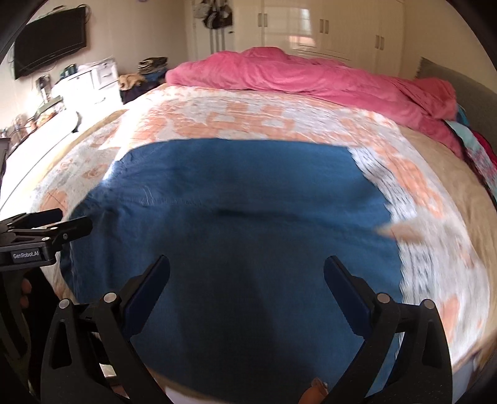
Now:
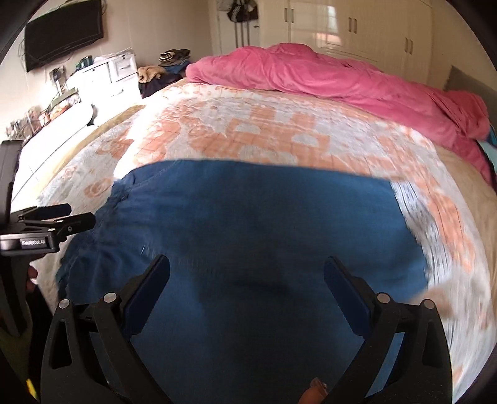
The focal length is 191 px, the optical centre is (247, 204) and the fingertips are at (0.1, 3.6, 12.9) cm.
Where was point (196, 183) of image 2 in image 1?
[185, 154]
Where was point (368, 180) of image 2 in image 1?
[327, 147]
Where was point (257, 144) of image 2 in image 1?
[232, 129]
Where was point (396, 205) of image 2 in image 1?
[354, 163]
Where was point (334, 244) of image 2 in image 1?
[298, 189]
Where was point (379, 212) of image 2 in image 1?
[338, 167]
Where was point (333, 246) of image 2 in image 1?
[297, 191]
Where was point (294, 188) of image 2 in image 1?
[263, 153]
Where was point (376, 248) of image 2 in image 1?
[337, 190]
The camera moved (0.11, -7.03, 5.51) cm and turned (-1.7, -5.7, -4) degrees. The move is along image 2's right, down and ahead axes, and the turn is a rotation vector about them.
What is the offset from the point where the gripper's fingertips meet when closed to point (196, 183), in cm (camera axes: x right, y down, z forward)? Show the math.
Same point in image 1: (185, 154)
Lens distortion: too large to triangulate
Estimated depth ≈ 25.1 cm
Right of the camera = (x - centre x) * depth / focal length = (196 - 247) * 25.1 / 191 = -6.7 cm
Down from the camera = (y - centre y) * depth / focal length = (183 - 204) * 25.1 / 191 = -2.8 cm
From the fingertips = (right, down, depth) - fingertips = (-6.7, -2.8, 25.1) - (0.1, 3.6, 12.9) = (-6.8, -6.4, 12.2) cm
Would the fingertips close on that exact spot? no
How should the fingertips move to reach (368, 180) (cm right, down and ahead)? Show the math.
Same point in image 1: (327, 147)
Lens distortion: too large to triangulate
Estimated depth ≈ 26.3 cm
Right of the camera ≈ 19.7 cm
Down from the camera ≈ -3.8 cm
From the fingertips = (right, down, depth) - fingertips = (19.7, -3.8, 26.3) - (0.1, 3.6, 12.9) = (19.6, -7.4, 13.4) cm
Would the fingertips close on that exact spot? no
